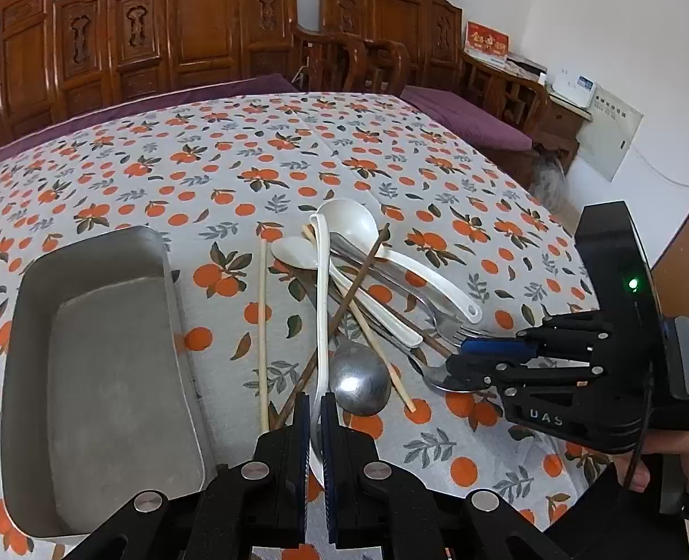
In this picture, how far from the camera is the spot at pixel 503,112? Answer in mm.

Its depth is about 1261 millimetres.

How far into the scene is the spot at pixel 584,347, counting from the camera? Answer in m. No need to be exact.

The camera is 0.19 metres from the spot at pixel 584,347.

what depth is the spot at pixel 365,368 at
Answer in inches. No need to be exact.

I'd estimate 9 inches.

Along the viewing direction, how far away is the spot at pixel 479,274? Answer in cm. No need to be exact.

33 centimetres.

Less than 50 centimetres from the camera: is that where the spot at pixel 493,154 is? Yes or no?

no

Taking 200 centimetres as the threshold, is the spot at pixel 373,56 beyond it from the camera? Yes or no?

no

